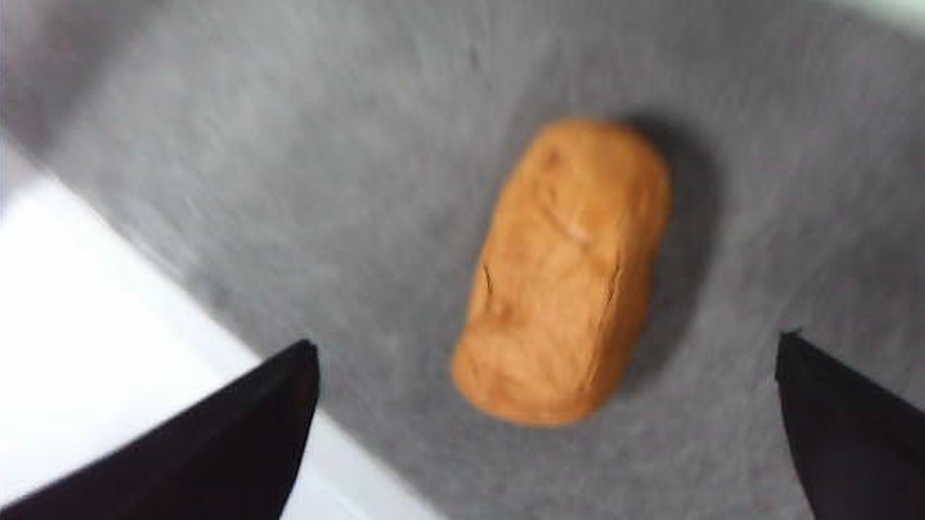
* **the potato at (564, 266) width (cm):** 5.2
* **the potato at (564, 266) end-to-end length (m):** 0.089
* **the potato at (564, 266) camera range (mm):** 206
